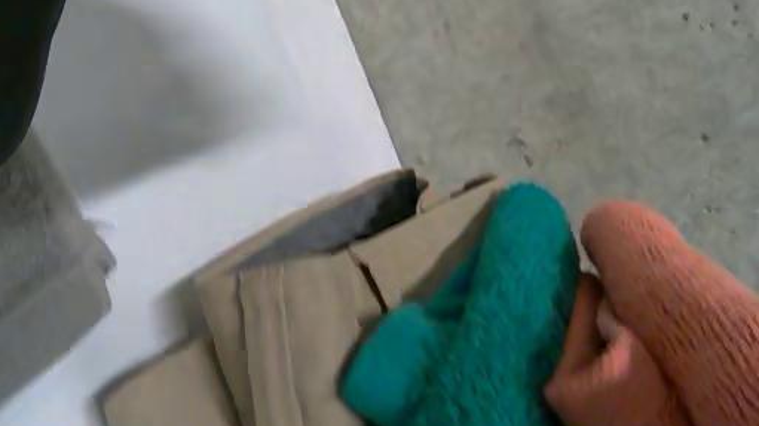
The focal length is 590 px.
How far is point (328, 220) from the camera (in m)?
0.255
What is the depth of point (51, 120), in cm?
18.2
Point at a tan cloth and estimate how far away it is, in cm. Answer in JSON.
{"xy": [290, 299], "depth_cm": 16.4}
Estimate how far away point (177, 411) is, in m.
0.155
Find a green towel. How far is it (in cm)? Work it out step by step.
Position in the image: (452, 373)
Opposite edges: (376, 329), (560, 347)
Span in the image = √((560 − 376)² + (347 − 329)²) = 185 px
Real span ≈ 5.0 cm
Distance = focal length × real span ÷ span in the image = 590 × 5.0 ÷ 185 = 15.9 cm
